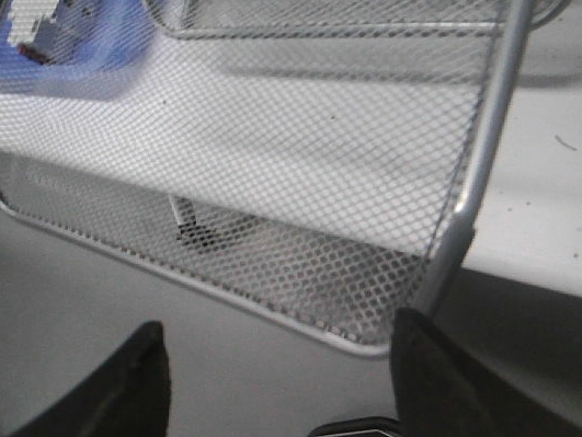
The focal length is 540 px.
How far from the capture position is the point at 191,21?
374 millimetres

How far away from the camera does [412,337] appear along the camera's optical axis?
3.91 inches

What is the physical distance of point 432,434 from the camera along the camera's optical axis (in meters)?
0.092

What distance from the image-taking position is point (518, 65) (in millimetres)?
134

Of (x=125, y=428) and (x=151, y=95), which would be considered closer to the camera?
(x=125, y=428)

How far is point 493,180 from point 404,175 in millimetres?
42

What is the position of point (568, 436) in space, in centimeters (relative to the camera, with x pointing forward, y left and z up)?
(7.0, -3.5, -2.7)

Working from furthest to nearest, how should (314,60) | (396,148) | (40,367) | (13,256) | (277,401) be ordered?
1. (13,256)
2. (40,367)
3. (277,401)
4. (314,60)
5. (396,148)

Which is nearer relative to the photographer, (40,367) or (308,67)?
(308,67)

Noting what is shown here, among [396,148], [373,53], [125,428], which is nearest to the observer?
[125,428]

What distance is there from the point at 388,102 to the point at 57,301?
1.394m

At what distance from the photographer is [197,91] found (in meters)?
0.369

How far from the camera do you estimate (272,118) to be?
0.328 metres

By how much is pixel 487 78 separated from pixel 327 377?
0.947 m

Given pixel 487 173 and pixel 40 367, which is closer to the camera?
pixel 487 173

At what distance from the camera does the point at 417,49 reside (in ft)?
0.946

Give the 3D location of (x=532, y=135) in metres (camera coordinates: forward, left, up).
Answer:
(0.248, -0.108, 0.038)

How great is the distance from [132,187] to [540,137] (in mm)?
266

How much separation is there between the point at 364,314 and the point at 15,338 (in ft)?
5.233

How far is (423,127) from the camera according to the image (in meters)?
0.276

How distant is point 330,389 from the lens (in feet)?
3.347

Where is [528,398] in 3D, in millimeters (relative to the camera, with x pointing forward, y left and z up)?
(80, -34, -26)

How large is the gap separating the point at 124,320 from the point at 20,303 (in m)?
0.424
